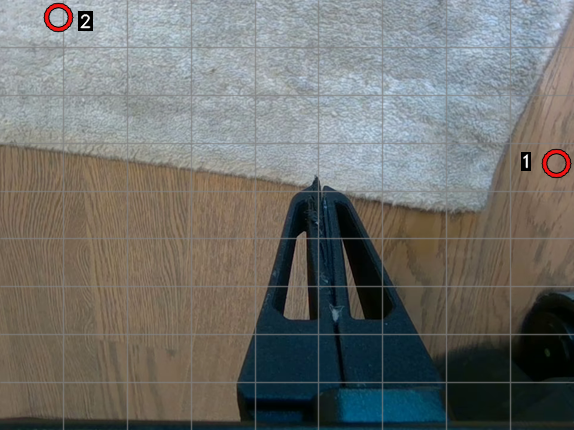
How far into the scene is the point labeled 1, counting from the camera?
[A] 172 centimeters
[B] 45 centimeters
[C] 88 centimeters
[B] 45 centimeters

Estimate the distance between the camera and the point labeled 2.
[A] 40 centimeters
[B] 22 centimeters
[A] 40 centimeters

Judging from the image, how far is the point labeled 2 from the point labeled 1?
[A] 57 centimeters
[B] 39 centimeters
[A] 57 centimeters

